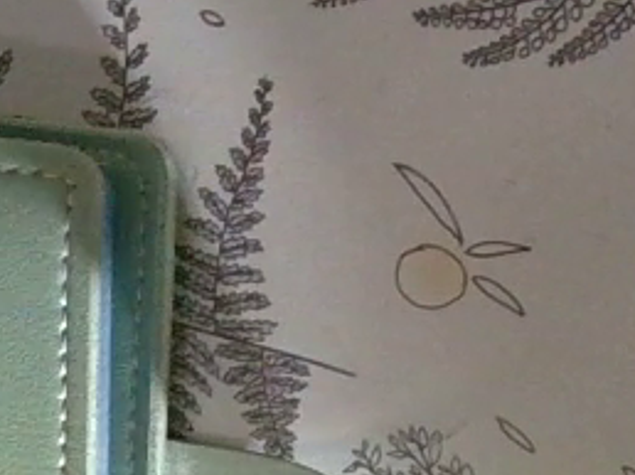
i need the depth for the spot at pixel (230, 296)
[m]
Approximately 0.124 meters.
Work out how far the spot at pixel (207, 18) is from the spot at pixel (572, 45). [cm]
Approximately 4.3 centimeters.
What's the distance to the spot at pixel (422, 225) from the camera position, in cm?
Approximately 11.4 centimeters.
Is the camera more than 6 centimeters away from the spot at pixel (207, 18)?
Yes.
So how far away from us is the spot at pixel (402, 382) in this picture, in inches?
Approximately 4.6 inches.
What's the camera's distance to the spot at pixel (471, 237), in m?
Approximately 0.112 meters.
